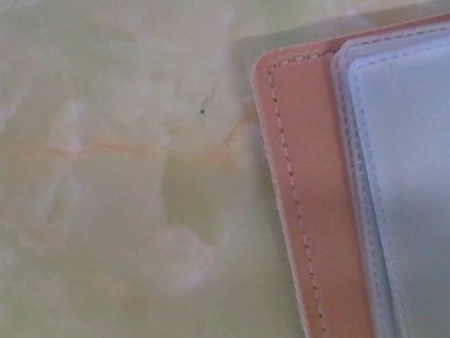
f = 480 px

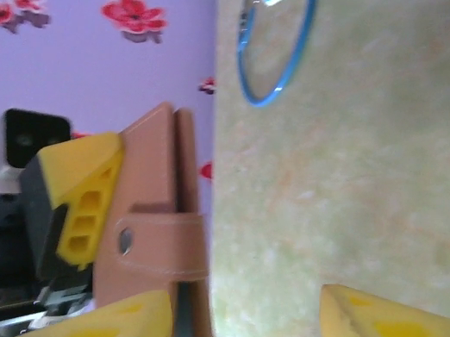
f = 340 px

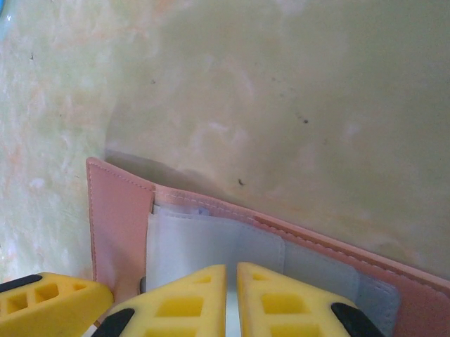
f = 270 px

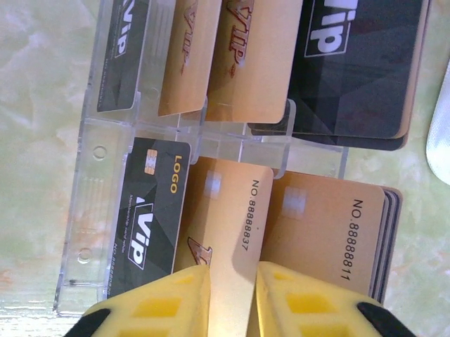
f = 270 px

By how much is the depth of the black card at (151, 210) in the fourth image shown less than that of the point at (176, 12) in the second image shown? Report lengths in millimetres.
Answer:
553 mm
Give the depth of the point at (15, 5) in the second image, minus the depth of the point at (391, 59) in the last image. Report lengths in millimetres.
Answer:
497 mm
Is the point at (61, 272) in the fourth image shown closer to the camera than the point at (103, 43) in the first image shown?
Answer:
No
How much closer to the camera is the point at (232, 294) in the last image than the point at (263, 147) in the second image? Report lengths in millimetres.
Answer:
335 mm
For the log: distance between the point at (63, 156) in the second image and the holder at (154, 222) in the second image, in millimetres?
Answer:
Roughly 64 mm
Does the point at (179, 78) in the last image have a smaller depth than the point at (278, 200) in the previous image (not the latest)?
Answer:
No
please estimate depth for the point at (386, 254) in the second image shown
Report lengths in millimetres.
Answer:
Roughly 243 mm
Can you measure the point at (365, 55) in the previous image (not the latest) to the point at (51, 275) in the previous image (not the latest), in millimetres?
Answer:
Roughly 177 mm
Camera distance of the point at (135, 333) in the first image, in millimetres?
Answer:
Roughly 103 mm
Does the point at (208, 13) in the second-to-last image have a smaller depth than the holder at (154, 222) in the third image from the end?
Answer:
Yes
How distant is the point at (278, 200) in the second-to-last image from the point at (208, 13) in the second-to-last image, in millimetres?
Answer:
Roughly 69 mm
